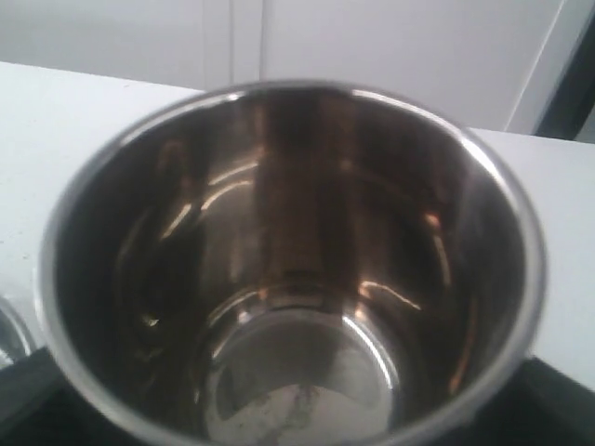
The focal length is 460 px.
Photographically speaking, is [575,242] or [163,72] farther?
[163,72]

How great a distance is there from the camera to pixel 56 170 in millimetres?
427

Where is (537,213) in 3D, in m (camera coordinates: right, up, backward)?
(0.232, -0.009, -0.445)

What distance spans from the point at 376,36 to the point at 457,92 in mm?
201

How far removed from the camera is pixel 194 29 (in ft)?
2.906

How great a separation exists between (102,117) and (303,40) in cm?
47.7

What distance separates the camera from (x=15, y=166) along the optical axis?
0.426 m

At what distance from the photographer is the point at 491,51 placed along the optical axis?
2.805ft

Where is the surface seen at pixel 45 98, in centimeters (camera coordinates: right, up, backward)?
(-29.1, 12.2, -53.5)

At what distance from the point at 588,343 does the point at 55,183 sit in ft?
1.458

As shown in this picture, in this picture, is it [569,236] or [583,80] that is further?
[583,80]

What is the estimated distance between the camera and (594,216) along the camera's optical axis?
0.447 m

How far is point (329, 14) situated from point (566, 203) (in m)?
0.552

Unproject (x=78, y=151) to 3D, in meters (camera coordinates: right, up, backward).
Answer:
(-0.214, 0.051, -0.453)

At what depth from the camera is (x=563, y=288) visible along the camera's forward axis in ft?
1.207

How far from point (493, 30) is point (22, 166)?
780 millimetres

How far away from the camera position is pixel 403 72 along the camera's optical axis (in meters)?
0.892

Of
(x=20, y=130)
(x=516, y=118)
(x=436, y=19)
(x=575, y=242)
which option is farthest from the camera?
(x=516, y=118)

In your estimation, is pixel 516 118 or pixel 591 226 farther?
pixel 516 118

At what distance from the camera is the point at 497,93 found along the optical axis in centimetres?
90.8

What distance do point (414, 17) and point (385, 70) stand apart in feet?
0.349

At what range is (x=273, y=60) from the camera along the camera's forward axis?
90.1 cm

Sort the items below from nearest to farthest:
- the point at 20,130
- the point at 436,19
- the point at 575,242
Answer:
the point at 575,242
the point at 20,130
the point at 436,19
